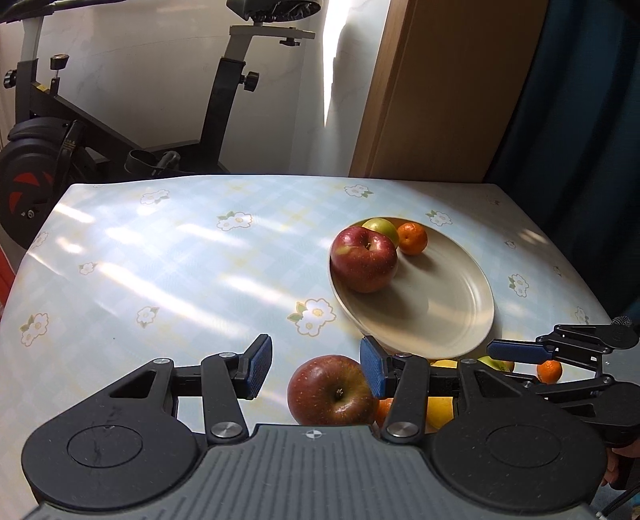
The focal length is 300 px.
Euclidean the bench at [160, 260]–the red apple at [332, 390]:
9.4 in
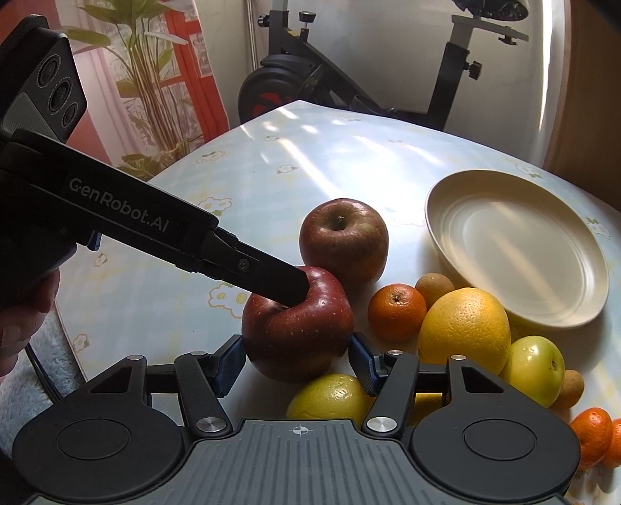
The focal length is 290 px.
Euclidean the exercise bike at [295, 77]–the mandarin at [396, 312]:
37.5 in
